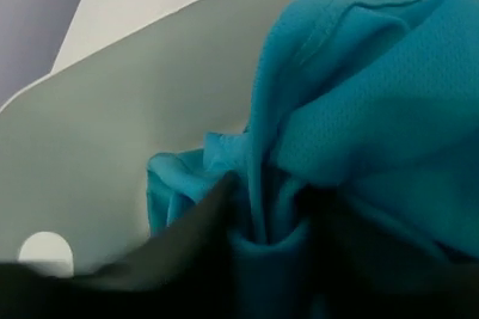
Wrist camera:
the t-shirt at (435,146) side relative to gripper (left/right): right
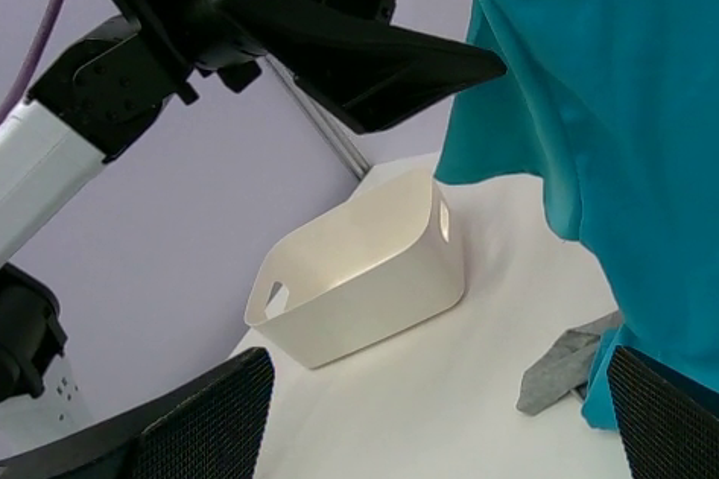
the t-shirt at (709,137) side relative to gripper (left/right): right
